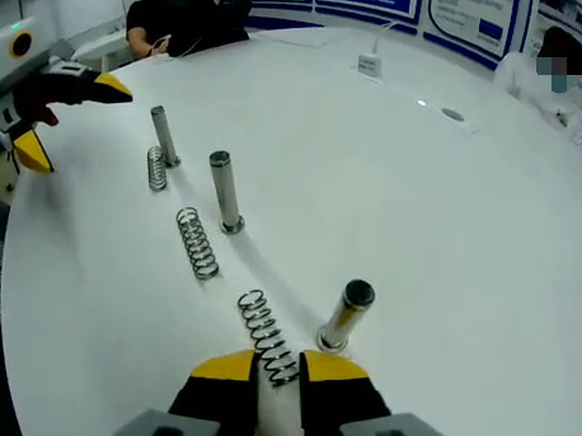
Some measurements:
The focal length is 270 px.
Measure how far the point at column 172, row 365 and the table located at column 403, row 205 are from each other.
a. 13 inches b. 8 inches
b. 8 inches
Measure how far the point at column 81, row 60 and the point at column 355, row 238 are from each other.
a. 84 inches b. 173 inches c. 359 inches
a. 84 inches
Measure how far the point at column 107, row 65 and the point at column 248, row 113 are from each other.
a. 75 inches b. 35 inches
a. 75 inches
